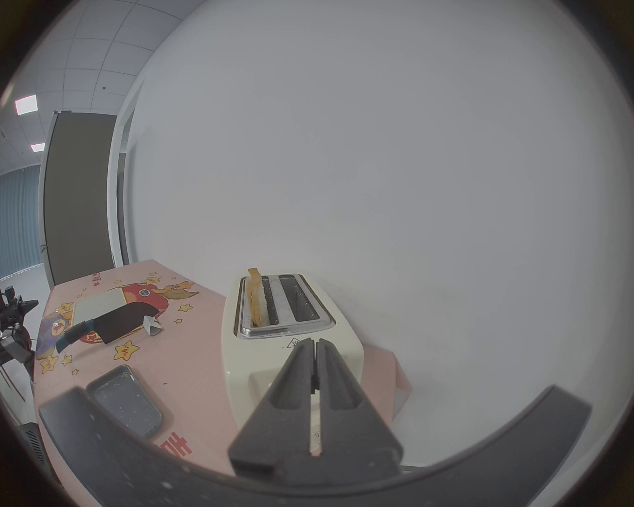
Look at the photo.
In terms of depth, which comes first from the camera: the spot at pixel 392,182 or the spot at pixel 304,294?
The spot at pixel 304,294
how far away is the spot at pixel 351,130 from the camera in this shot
~25.7 cm
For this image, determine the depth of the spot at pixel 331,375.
~6.4 cm
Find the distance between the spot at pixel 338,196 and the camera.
~29.1 cm
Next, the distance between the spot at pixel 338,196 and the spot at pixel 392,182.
~9.3 cm
